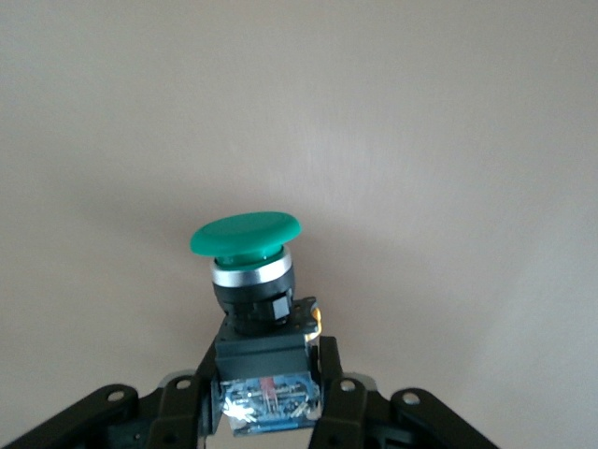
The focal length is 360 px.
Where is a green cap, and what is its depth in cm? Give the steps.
Pixel: (245, 235)
Edges: (192, 249), (298, 233)
Size in pixels = √((298 - 192)² + (249 - 233)²) = 107 px
Actual size ≈ 3.9 cm
Depth = focal length · actual size / size in pixels = 360 · 3.9 / 107 = 13.1 cm
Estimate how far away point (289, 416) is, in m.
0.128
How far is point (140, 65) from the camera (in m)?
0.240
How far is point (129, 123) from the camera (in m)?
0.244
